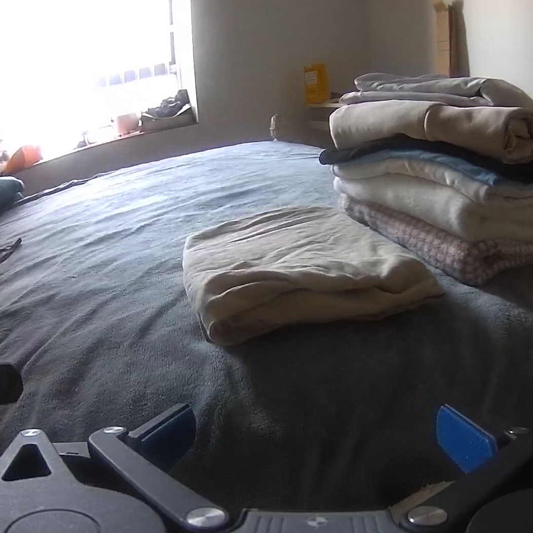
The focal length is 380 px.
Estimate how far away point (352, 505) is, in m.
0.253
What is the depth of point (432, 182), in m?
0.377
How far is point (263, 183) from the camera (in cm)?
82.2
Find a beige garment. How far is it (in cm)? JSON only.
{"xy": [259, 274], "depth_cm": 30.1}
